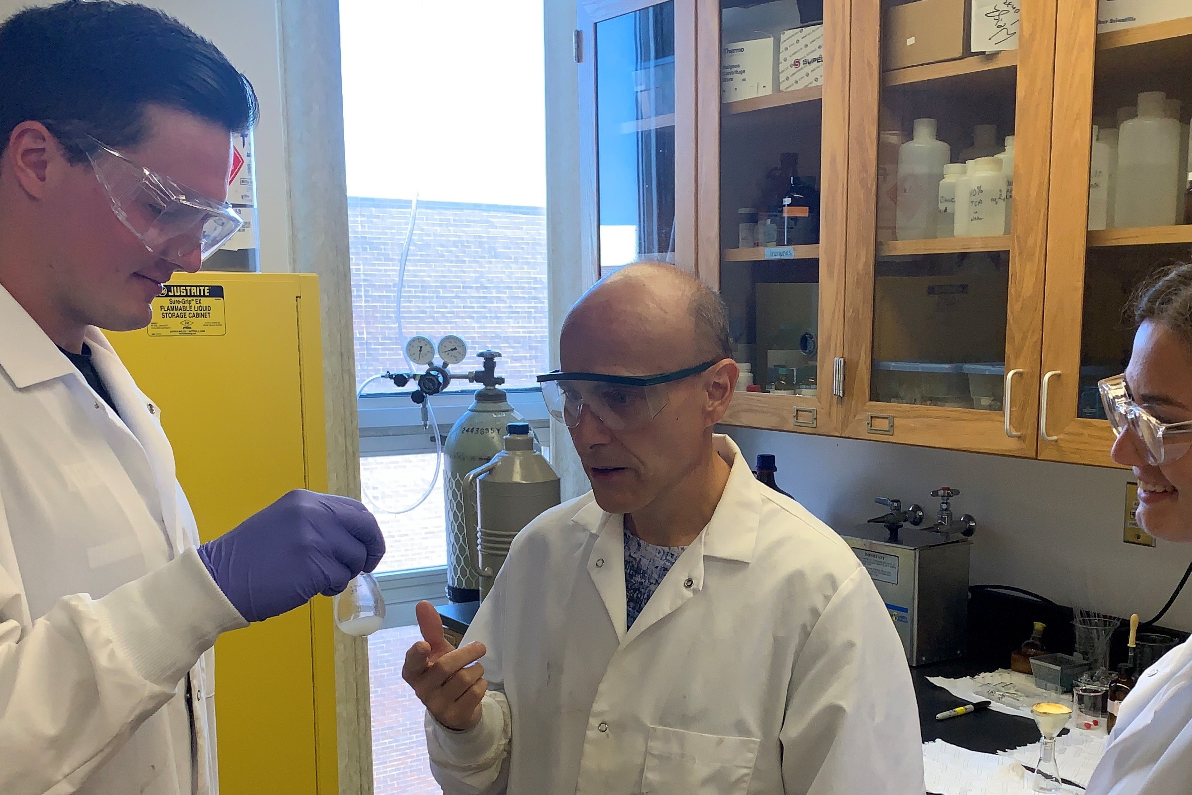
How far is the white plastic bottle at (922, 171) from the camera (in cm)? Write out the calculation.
Edges: (926, 117), (920, 239)
Actual size ≈ 24.6 cm
Size in the image = √((926 - 920)² + (239 - 117)²) = 122 px
Focal length ≈ 1040 px
Depth = focal length · actual size / size in the image = 1040 · 24.6 / 122 = 209.7 cm
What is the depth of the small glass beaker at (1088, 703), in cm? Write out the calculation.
Edges: (1082, 679), (1081, 729)
Actual size ≈ 9.4 cm
Size in the image = √((1082 - 1081)² + (729 - 679)²) = 50 px
Depth = focal length · actual size / size in the image = 1040 · 9.4 / 50 = 195.5 cm
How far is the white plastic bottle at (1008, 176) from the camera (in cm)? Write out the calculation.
Edges: (1008, 135), (1004, 232)
Actual size ≈ 17.9 cm
Size in the image = √((1008 - 1004)² + (232 - 135)²) = 97 px
Depth = focal length · actual size / size in the image = 1040 · 17.9 / 97 = 191.9 cm
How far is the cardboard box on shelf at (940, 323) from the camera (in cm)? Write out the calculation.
Edges: (874, 317), (1005, 317)
Actual size ≈ 26.2 cm
Size in the image = 1005 - 874 = 131 px
Depth = focal length · actual size / size in the image = 1040 · 26.2 / 131 = 208.0 cm
